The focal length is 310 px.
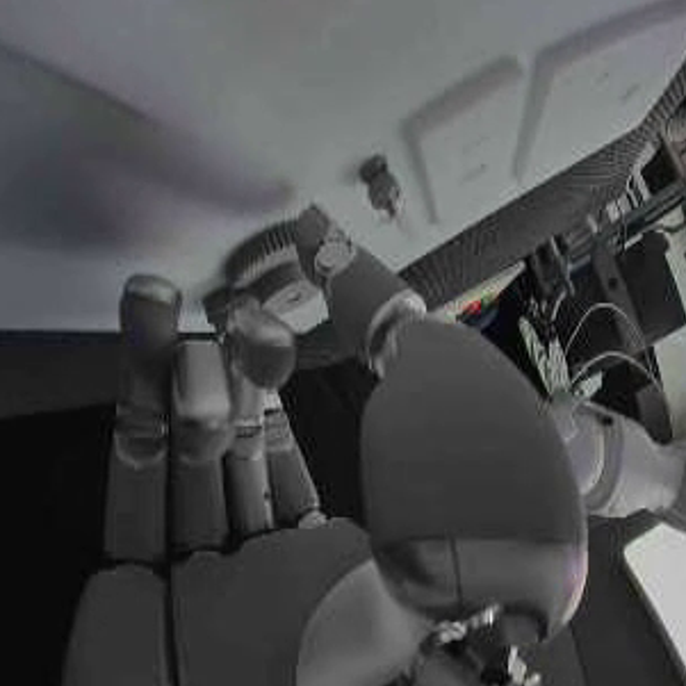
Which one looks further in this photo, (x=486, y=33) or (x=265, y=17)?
(x=486, y=33)

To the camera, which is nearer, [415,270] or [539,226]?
[415,270]

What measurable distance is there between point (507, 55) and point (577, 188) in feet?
1.003

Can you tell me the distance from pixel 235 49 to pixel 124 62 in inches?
1.01

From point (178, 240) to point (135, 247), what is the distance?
1.7 centimetres

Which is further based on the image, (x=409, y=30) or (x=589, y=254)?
(x=589, y=254)

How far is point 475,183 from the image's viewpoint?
16.3 cm

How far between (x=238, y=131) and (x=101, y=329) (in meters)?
0.113

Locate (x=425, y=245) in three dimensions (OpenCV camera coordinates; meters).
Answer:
(0.070, -0.066, 0.248)

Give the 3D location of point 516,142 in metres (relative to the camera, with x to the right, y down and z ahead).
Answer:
(0.096, -0.087, 0.139)

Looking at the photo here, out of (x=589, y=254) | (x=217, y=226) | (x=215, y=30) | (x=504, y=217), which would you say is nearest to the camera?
(x=215, y=30)

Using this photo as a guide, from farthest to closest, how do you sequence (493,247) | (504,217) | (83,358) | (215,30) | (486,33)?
(493,247) → (504,217) → (83,358) → (486,33) → (215,30)

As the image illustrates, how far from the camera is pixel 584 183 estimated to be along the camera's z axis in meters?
0.283

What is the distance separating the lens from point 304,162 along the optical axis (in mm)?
104

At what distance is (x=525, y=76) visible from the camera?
3.81 inches

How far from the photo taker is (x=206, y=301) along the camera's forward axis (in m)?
0.157

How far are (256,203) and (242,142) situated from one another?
29 millimetres

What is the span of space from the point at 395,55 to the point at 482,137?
0.067 metres

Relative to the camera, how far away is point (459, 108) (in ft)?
0.329

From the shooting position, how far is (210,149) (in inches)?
3.10

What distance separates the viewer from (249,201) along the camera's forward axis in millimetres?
109

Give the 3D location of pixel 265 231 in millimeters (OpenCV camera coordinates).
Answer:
(-35, -41, 132)

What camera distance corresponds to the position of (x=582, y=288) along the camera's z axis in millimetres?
992
